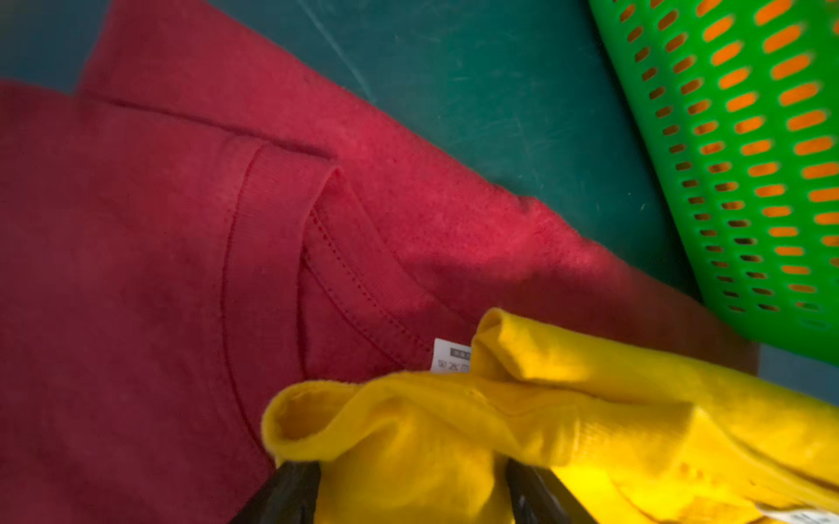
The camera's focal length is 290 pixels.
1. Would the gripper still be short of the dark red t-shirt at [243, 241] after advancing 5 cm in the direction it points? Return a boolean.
False
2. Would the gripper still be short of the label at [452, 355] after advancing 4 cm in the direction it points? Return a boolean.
False
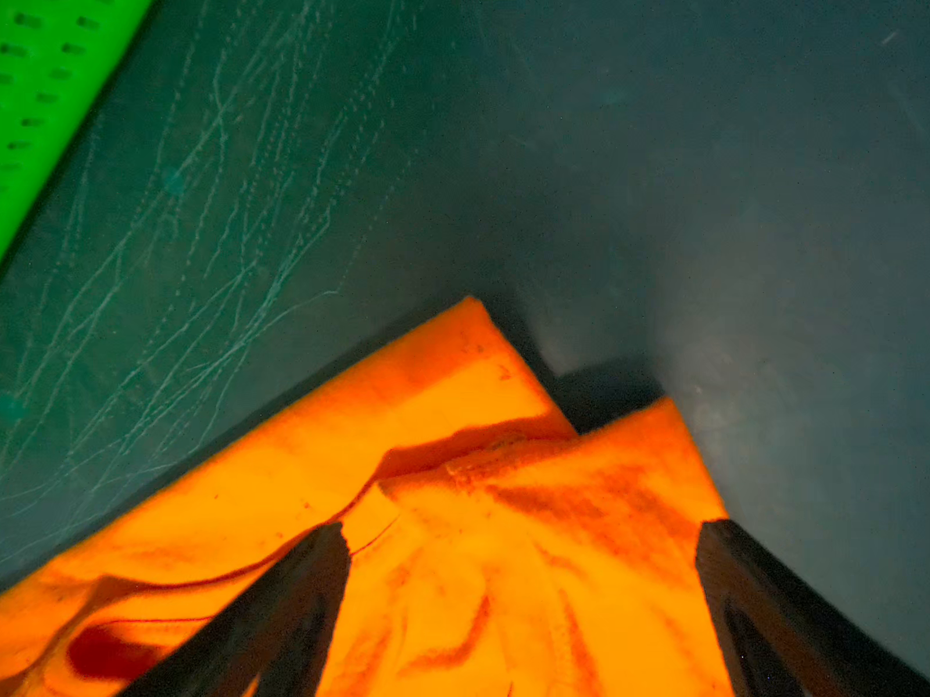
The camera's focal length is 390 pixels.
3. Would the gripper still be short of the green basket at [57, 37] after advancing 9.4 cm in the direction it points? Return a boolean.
False
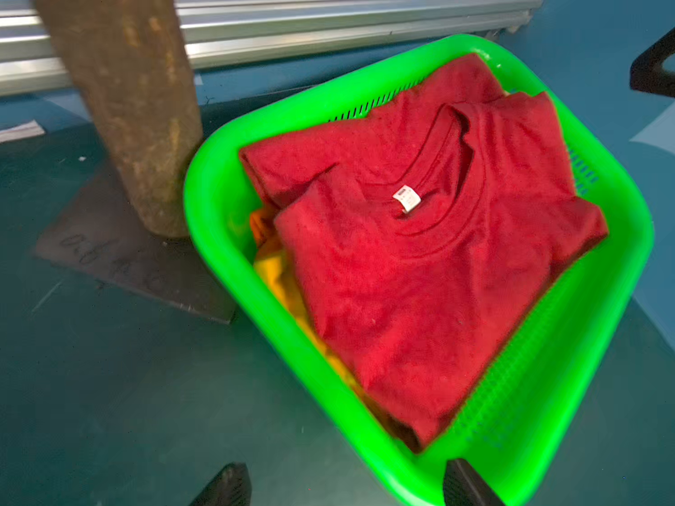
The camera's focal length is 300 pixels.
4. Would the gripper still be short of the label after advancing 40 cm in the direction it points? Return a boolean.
False
